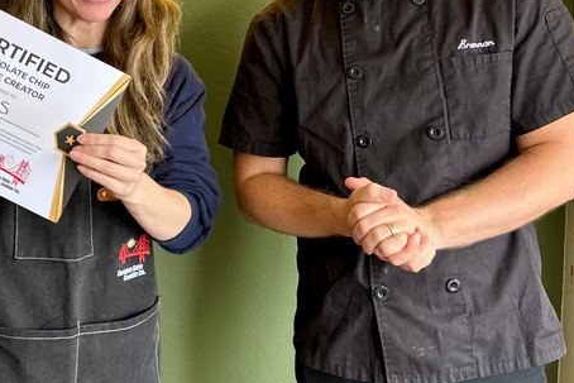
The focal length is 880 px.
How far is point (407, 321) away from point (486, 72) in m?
0.49

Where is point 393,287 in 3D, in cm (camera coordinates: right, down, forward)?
(20, 18, 169)

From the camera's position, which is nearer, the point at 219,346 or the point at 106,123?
the point at 106,123

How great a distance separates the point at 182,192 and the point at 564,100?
29.0 inches

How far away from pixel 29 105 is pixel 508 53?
2.91 ft

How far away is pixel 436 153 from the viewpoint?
1.68 meters

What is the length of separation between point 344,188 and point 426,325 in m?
0.30

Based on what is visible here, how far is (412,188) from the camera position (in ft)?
5.53

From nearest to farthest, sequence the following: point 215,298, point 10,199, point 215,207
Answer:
point 10,199
point 215,207
point 215,298

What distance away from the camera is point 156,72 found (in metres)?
1.66

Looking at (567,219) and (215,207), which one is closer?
(215,207)

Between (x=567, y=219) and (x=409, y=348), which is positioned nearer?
(x=409, y=348)

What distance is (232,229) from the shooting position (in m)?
2.34

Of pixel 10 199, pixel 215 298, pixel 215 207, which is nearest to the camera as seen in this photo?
pixel 10 199

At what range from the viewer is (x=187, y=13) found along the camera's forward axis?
2226 millimetres

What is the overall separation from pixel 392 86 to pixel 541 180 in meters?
0.32

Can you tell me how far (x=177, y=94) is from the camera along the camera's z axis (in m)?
1.72

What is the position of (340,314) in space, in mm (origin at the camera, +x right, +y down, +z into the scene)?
(104, 238, 1721)

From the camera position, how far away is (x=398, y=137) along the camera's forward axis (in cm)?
170

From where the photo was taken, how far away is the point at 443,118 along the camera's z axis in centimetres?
168

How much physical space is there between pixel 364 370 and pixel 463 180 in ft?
1.34

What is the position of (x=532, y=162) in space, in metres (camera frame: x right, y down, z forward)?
(0.45, -0.05, 1.66)

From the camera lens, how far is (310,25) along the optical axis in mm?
1790
